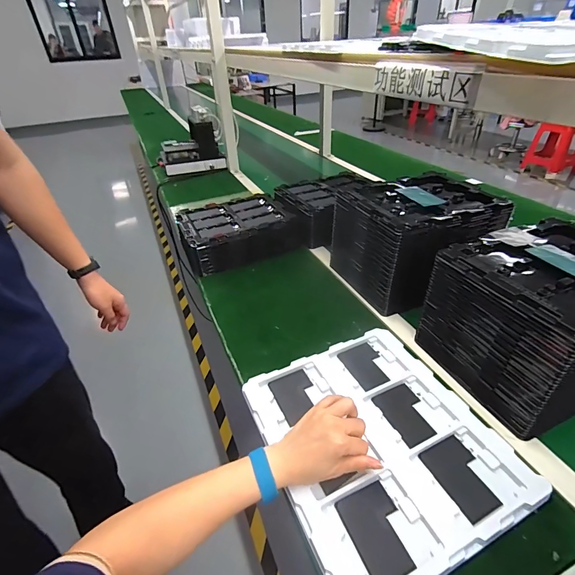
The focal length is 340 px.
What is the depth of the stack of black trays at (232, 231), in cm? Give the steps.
Edge pixels: (183, 246), (298, 216)
Real span ≈ 32.1 cm
Apparent span = √((298 - 183)² + (246 - 216)²) = 119 px
Distance = focal length · real span / apparent span = 340 · 32.1 / 119 = 91.7 cm
